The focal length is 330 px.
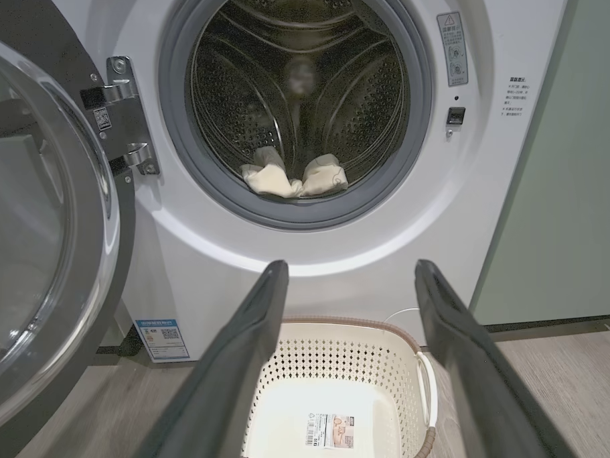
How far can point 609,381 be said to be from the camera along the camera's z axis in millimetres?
586

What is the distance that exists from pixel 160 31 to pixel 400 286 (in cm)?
48.6

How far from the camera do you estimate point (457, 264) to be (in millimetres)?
525

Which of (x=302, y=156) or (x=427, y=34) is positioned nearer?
(x=427, y=34)

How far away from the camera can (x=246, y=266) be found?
1.749 feet

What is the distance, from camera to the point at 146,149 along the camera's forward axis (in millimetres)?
436

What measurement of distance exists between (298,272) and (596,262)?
54.6 centimetres

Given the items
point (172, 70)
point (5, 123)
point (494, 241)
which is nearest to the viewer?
point (5, 123)

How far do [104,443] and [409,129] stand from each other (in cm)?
72.0

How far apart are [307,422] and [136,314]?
345 mm

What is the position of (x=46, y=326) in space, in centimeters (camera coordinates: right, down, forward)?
(-22.9, 8.7, 31.8)

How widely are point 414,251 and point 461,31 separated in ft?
1.017

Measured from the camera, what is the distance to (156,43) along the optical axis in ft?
1.221

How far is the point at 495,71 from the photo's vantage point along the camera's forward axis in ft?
1.157

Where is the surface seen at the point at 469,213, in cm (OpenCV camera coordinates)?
(24.6, -2.2, 46.7)

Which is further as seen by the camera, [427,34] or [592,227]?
[592,227]

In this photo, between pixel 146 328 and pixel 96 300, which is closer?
pixel 96 300

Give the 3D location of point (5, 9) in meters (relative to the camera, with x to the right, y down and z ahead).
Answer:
(-0.223, -0.163, 0.252)

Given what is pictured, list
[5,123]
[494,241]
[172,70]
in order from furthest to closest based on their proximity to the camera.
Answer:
1. [494,241]
2. [172,70]
3. [5,123]

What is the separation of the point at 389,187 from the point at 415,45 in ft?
0.613

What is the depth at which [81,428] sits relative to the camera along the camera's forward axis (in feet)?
2.074

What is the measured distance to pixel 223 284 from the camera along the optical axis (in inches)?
21.72

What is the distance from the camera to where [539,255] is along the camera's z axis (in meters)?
0.516
